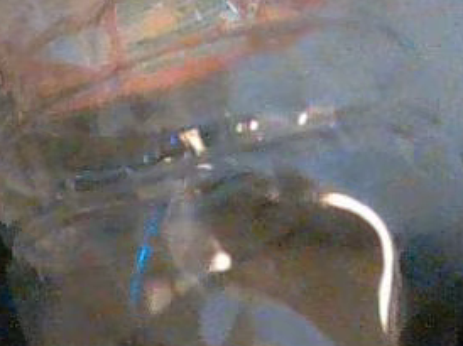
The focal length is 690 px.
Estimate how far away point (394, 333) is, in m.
0.072
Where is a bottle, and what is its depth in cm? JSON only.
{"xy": [232, 201], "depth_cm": 7.2}
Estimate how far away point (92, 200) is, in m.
0.075
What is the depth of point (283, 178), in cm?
7.2
